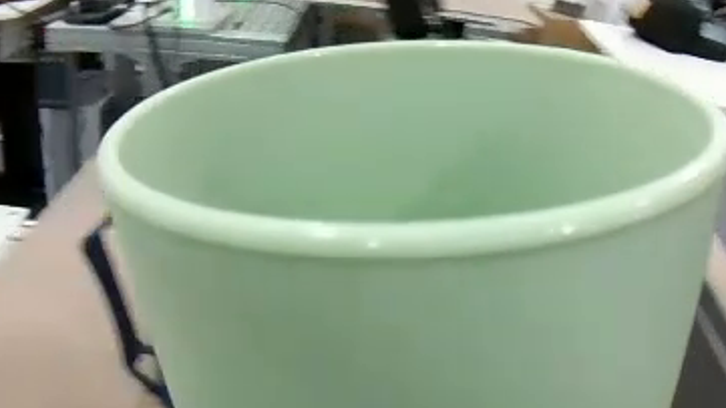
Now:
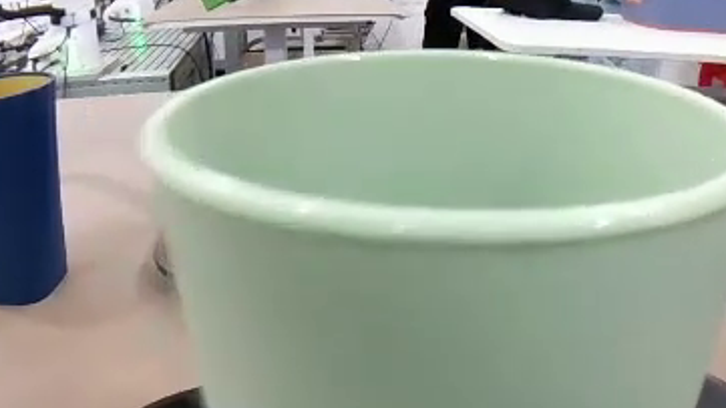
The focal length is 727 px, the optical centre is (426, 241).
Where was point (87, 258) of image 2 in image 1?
hidden
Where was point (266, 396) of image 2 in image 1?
on the gripper
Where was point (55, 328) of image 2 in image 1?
out of view
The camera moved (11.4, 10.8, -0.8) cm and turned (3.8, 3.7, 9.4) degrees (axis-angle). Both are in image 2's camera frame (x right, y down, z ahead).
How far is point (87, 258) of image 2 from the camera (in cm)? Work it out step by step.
Same point in image 1: hidden, so can't triangulate
Depth ≈ 42.2 cm
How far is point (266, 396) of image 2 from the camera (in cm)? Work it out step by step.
Same point in image 1: it moves with the camera, so can't triangulate
Depth ≈ 7.1 cm
